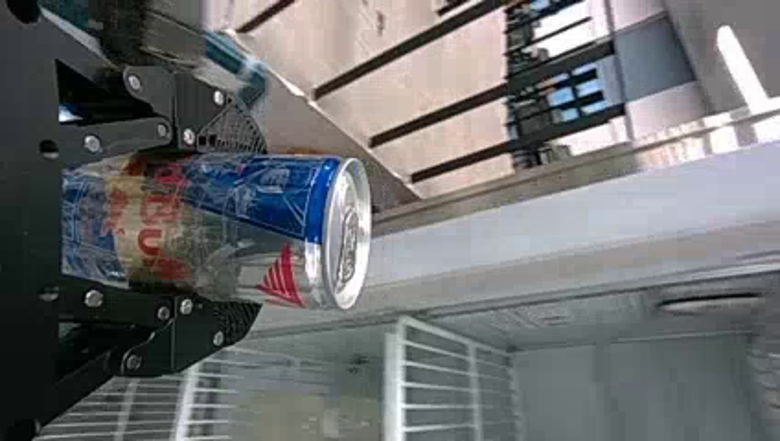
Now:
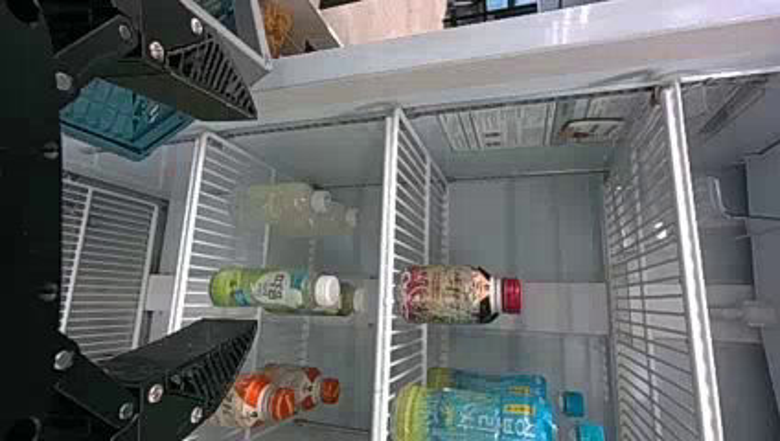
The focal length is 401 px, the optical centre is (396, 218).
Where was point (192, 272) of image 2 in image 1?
out of view
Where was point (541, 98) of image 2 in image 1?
[606, 291]
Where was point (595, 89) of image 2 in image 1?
[694, 276]
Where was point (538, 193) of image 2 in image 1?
[643, 366]
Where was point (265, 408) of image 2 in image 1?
out of view
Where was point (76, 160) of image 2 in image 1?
hidden
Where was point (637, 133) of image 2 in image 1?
out of view
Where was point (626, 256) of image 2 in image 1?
out of view
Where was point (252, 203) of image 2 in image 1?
[259, 423]
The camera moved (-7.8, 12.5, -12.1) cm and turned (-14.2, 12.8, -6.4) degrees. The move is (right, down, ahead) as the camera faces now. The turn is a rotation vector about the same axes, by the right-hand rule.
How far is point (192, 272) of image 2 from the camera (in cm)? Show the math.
In image 1: out of view, so can't triangulate
Depth ≈ 53.8 cm
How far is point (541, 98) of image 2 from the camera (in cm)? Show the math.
In image 1: (606, 291)
Lens distortion: small
Corrected for the turn = (606, 291) rotated by (14.2, -12.8, 6.4) degrees = (496, 205)
Shift in y = 205 - 98 = 107 px
Pixels from centre = 205 - 218 = -13 px
Depth = (focal length · move down - pixels from centre · move ahead) / shift = (401 · 12.5 - (-13) · (-12.1)) / 107 = (5012.5 - 157.3) / 107 = 4855.2 / 107 = 45.4 cm
